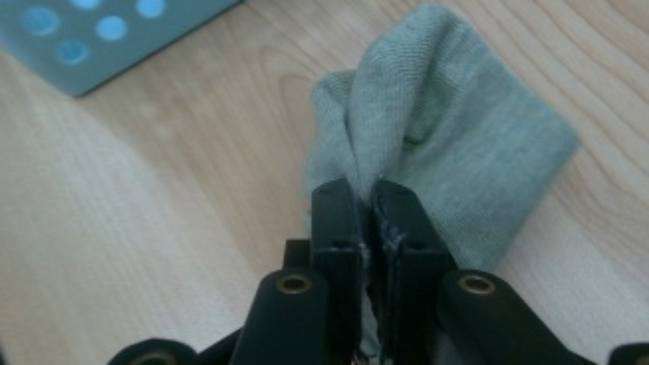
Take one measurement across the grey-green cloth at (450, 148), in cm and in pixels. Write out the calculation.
Physical span ≈ 7.2 cm
Opposite edges: (337, 72), (534, 205)
Span in the image = √((534 - 337)² + (205 - 72)²) = 238 px
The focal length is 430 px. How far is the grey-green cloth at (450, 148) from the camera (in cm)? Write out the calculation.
Depth = focal length · physical span / span in the image = 430 · 7.2 / 238 = 13.0 cm
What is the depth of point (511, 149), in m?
0.123
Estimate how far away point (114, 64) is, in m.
0.154
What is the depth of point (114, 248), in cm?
14.2
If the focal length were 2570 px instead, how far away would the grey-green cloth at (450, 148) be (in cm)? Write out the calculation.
Depth = focal length · physical span / span in the image = 2570 · 7.2 / 238 = 77.7 cm
